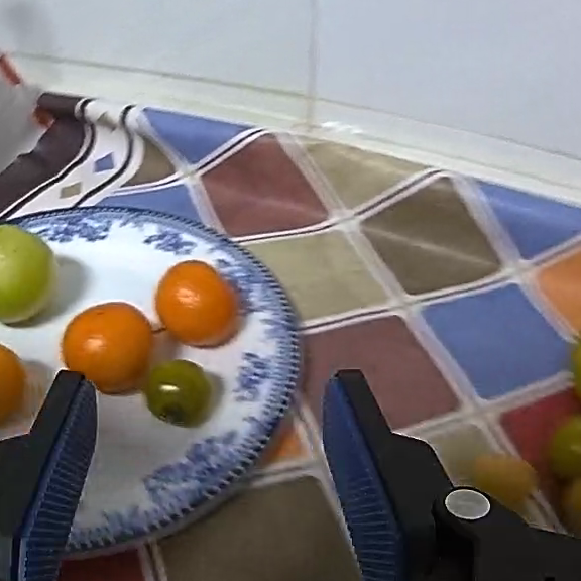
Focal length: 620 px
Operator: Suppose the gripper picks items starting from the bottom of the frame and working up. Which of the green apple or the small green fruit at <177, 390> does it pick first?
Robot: the small green fruit
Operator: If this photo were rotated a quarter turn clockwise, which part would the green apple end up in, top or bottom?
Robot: top
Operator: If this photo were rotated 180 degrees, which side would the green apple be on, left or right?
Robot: right
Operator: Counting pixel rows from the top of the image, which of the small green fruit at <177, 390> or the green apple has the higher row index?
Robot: the small green fruit
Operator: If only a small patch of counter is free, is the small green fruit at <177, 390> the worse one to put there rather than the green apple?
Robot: no
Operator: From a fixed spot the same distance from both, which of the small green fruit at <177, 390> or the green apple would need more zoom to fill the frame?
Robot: the small green fruit
